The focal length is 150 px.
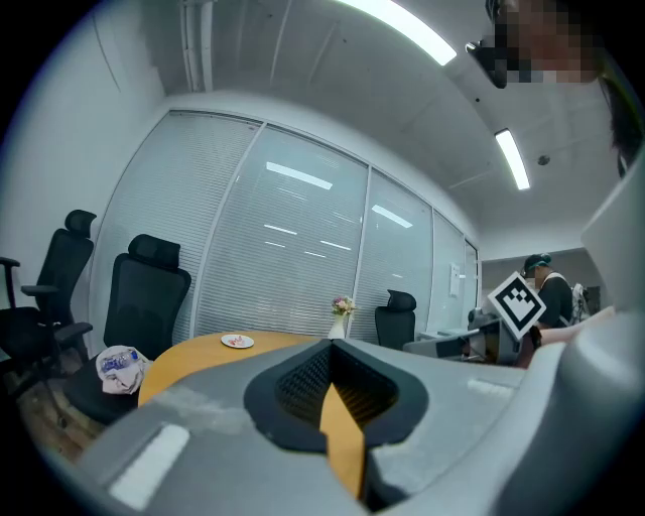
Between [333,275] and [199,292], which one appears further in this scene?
[333,275]

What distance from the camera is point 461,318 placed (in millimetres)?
1841

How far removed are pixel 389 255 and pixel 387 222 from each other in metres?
0.320

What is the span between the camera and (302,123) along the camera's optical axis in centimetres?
117.0

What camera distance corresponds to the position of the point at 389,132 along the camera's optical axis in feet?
5.310

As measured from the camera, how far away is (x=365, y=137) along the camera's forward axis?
1.444 m

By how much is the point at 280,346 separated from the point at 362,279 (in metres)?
0.770

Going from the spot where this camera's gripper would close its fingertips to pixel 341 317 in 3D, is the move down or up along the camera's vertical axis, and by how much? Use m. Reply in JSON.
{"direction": "down", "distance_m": 0.281}

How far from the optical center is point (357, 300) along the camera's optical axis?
115.1 centimetres

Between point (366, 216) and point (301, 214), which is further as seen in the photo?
point (366, 216)

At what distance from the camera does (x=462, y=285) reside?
74.36 inches

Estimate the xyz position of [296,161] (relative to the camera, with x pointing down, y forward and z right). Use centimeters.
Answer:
(-80.4, 110.7, -22.8)

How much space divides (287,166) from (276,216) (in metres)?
0.439

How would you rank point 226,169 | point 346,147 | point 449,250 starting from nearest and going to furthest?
point 226,169 < point 346,147 < point 449,250

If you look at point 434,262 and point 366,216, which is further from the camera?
point 434,262

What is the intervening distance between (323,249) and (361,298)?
0.494 m

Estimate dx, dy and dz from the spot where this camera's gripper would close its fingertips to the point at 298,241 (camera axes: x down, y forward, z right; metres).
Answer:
(-0.183, 0.940, -0.189)

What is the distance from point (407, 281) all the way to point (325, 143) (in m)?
1.542

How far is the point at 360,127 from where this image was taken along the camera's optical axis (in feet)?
4.721

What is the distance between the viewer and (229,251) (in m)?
0.886

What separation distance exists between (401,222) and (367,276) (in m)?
0.725

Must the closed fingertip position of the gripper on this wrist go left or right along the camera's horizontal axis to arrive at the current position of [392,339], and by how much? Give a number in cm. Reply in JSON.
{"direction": "right", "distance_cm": 49.3}

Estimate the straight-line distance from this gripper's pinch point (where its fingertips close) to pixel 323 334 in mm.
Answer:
1040

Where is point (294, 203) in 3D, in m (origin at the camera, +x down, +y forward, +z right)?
(-0.418, 1.067, -0.220)

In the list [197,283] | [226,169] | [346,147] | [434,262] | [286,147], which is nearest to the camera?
[197,283]

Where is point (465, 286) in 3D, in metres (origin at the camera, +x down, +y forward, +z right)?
(0.439, 1.936, 2.283)

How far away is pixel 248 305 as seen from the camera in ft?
2.927
